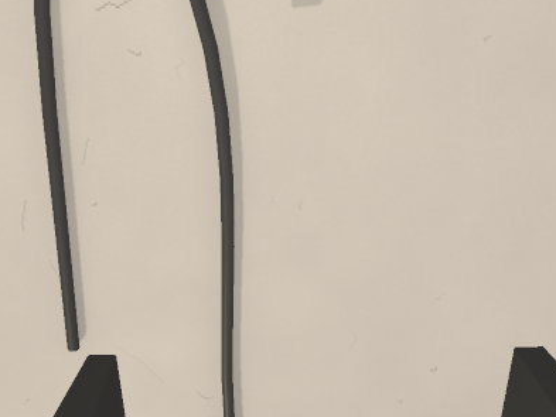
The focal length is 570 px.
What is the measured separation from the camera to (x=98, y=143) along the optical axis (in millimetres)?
139

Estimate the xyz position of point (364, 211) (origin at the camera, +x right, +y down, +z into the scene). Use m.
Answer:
(0.022, 0.001, 0.151)

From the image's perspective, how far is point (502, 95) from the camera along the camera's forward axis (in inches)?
5.58

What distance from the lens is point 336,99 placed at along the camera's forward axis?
0.456 ft

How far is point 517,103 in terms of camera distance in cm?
14.3

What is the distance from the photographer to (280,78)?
0.446 ft

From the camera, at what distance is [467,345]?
17.1 cm

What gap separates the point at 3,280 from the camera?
0.151 meters

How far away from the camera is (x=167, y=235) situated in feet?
0.491

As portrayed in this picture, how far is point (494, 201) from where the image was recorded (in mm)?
153

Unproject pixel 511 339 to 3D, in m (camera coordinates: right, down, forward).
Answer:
(0.069, 0.039, 0.171)
